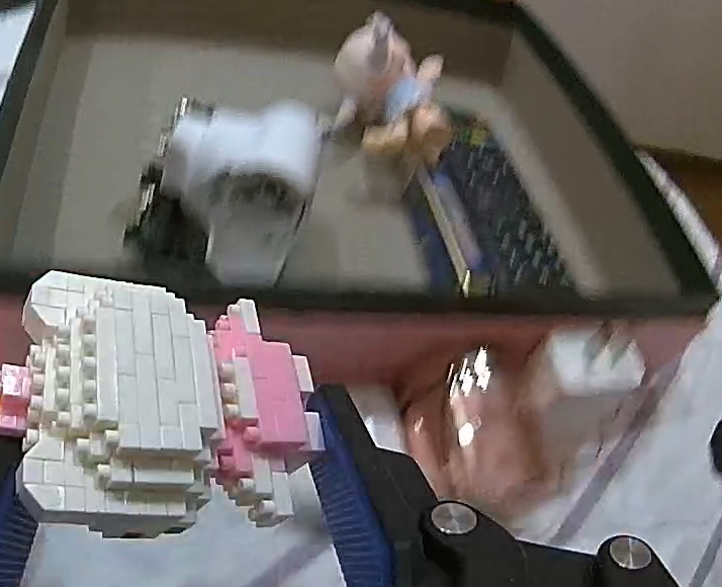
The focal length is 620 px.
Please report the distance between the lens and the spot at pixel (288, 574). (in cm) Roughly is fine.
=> 17 cm from the camera.
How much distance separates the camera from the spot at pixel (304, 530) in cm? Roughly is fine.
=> 19 cm, roughly.
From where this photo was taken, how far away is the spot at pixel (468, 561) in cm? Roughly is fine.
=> 8 cm.
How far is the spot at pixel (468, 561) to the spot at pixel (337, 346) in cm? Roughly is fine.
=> Roughly 11 cm.
